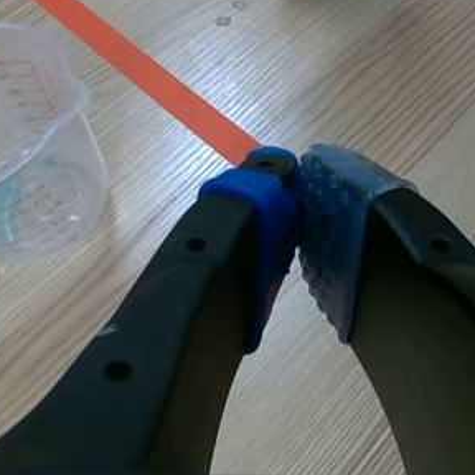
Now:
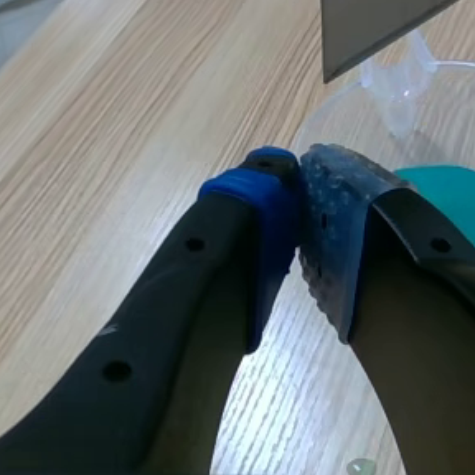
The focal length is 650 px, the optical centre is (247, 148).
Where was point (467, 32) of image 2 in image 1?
out of view
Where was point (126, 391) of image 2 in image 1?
on the gripper
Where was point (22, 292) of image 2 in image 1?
out of view
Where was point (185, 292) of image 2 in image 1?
on the gripper
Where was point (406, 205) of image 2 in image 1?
on the gripper
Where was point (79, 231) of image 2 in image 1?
out of view
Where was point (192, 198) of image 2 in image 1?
out of view
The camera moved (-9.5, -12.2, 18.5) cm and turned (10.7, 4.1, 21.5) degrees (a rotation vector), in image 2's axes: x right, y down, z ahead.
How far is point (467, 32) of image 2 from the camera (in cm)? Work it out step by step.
Match in image 1: out of view, so can't triangulate
Estimated depth ≈ 38.0 cm
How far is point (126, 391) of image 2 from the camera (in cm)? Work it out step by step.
Match in image 1: it moves with the camera, so can't triangulate
Estimated depth ≈ 6.5 cm
